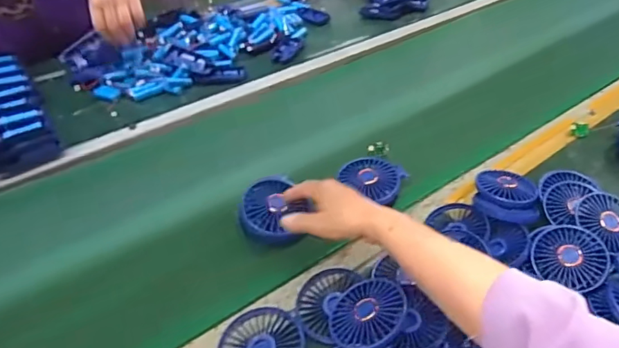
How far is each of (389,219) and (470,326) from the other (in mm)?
129

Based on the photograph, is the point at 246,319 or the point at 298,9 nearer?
the point at 246,319

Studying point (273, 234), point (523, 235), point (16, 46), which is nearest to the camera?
point (523, 235)

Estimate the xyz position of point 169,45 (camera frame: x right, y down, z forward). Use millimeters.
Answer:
(-258, -250, 992)

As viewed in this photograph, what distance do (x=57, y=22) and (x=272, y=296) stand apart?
2.418ft

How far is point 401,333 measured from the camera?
52.6cm

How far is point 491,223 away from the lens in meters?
0.59

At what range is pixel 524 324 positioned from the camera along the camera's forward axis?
357 millimetres

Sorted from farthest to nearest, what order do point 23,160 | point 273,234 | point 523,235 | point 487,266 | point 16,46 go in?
point 16,46 > point 23,160 > point 273,234 > point 523,235 > point 487,266

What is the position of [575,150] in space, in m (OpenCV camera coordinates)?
(0.416, -0.035, 0.693)

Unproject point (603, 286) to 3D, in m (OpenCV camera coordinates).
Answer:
(0.327, 0.127, 0.496)

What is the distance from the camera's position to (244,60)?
985mm

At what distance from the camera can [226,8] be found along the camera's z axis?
105.8 cm

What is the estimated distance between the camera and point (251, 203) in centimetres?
64.8

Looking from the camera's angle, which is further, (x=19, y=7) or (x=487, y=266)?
(x=19, y=7)

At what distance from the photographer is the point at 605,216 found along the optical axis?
561 millimetres

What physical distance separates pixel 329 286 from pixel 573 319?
0.30 metres

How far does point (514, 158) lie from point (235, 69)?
557mm

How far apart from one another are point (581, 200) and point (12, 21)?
3.407 ft

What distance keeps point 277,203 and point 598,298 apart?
1.298 ft

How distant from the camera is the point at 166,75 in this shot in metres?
0.94

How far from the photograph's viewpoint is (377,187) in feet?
2.15

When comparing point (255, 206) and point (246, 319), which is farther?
point (255, 206)
